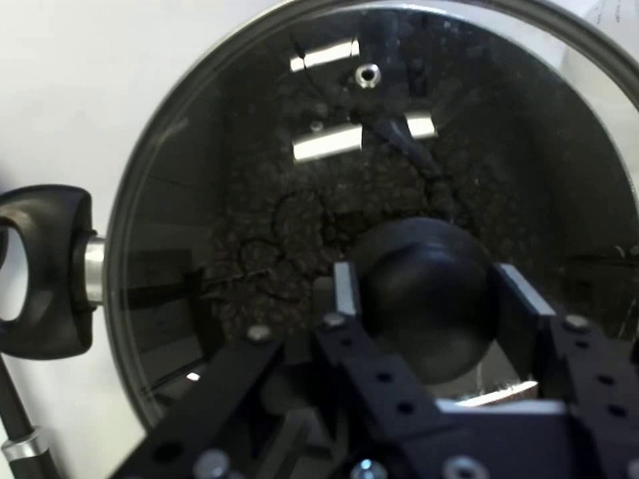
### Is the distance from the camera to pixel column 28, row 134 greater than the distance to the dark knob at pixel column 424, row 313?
Yes.

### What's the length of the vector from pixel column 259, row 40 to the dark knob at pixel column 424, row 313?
138 millimeters.

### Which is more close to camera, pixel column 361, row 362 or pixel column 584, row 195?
Pixel column 361, row 362.

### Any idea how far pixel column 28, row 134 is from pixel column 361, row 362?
316 millimeters.

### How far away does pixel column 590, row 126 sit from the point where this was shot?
214 millimeters.

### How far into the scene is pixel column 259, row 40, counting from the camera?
214 millimeters.

